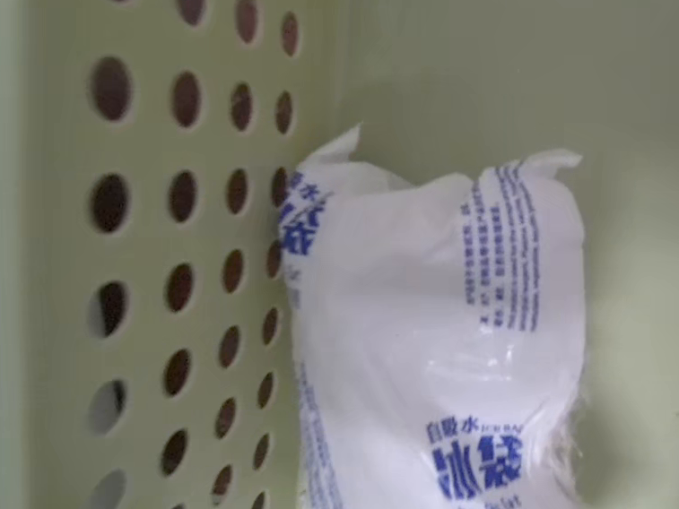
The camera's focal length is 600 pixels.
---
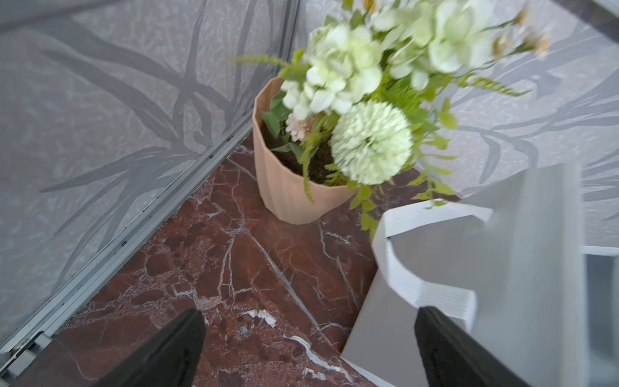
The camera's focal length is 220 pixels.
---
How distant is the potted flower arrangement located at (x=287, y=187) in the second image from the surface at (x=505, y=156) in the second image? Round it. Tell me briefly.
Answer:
~0.54 m
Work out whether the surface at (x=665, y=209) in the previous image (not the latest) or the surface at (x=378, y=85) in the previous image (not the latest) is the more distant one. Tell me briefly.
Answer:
the surface at (x=378, y=85) in the previous image (not the latest)
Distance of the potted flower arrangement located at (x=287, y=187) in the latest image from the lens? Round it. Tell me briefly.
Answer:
0.29 m.
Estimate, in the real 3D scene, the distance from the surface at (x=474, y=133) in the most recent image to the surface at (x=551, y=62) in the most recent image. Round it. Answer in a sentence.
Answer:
The distance is about 0.16 m.
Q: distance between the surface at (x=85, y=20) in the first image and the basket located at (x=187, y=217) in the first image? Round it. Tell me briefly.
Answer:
Just about 0.03 m.
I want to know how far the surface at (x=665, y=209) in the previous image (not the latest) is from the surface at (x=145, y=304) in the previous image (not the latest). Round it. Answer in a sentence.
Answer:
It's about 0.11 m.
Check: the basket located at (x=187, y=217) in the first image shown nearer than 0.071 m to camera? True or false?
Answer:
False.
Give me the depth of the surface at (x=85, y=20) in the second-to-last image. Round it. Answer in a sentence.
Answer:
The camera is 0.09 m from the surface at (x=85, y=20) in the second-to-last image.
